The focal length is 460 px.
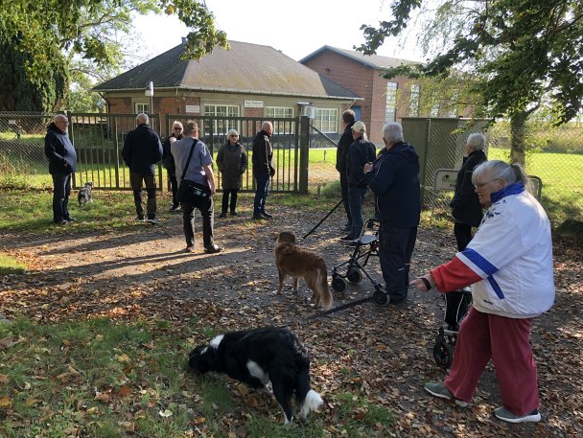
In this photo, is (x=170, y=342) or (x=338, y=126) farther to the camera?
(x=338, y=126)

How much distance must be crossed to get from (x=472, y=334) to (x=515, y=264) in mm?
760

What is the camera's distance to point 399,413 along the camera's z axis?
3770mm

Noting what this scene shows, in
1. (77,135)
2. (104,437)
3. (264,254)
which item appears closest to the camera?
(104,437)

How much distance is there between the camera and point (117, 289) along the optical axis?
6019 mm

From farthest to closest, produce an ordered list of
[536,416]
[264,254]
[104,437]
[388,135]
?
[264,254] → [388,135] → [536,416] → [104,437]

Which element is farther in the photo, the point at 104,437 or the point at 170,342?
the point at 170,342

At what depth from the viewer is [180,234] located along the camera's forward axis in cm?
906

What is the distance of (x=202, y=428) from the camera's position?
3297 millimetres

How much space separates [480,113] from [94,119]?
10089 mm

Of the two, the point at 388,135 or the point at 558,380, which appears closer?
the point at 558,380

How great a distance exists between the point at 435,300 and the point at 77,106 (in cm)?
4697

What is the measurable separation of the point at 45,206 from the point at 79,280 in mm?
5424

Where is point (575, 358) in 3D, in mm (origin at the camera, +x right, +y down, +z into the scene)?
(2925, 1440, 4768)

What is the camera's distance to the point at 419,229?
1003cm

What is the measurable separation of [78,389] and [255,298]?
9.31 ft

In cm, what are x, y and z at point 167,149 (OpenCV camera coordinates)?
(-289, -161, 1070)

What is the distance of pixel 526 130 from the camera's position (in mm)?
14159

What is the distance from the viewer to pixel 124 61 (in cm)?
3534

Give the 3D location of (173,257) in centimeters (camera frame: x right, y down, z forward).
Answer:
(-196, 63, 761)

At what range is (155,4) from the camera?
31.1 meters

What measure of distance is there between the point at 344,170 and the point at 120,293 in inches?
192

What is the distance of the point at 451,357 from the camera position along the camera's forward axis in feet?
14.2
